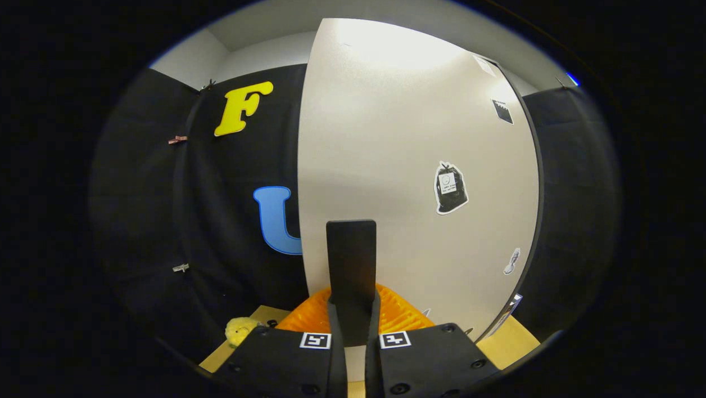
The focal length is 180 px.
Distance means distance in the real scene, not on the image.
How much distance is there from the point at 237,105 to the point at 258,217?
0.587 meters

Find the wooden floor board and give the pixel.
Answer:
[513,340]

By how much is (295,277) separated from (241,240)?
27.5 cm

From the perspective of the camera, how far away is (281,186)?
631 mm

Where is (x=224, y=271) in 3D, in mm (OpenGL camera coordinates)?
(-572, -354, -608)

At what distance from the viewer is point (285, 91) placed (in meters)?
0.618

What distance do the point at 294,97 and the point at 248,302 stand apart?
105.0 centimetres

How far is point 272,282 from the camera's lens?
630 mm

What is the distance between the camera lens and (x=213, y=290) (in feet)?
1.930

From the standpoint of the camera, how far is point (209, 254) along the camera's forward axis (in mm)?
597

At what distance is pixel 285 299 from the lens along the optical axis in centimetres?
63.2

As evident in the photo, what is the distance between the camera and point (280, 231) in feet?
2.066

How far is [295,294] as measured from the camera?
0.634 metres

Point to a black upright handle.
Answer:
(351, 250)

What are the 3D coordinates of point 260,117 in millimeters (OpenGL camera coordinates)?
(-378, 386, -617)

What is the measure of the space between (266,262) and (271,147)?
510 millimetres
